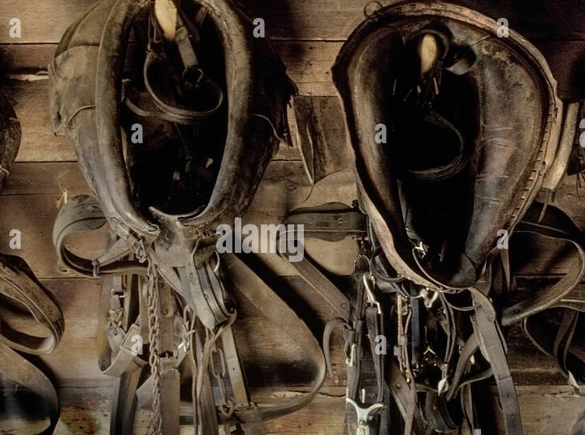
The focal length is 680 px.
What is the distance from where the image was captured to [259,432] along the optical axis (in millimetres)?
1938

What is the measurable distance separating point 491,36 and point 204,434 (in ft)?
3.92

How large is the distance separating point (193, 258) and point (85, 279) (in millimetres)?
453

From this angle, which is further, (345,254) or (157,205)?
(345,254)

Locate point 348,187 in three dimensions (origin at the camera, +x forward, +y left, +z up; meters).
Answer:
(1.85, -0.15, 0.08)

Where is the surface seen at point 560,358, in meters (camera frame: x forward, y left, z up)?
(1.84, -0.72, -0.38)

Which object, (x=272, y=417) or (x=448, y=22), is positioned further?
(x=272, y=417)

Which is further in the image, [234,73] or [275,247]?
[275,247]

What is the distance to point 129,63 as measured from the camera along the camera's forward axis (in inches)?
67.9

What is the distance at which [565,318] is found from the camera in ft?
6.04

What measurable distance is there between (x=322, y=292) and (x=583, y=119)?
74cm

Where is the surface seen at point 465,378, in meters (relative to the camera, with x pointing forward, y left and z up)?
(1.81, -0.46, -0.43)

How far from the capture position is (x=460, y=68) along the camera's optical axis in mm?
1596

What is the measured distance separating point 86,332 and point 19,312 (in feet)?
0.65

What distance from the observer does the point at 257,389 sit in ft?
6.24

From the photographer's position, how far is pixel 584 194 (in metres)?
1.88

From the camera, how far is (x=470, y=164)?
1622 mm

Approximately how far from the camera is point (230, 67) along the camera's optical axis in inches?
60.6

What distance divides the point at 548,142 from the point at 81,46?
107cm

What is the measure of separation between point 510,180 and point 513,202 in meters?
0.05

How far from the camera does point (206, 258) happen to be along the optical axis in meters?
1.62
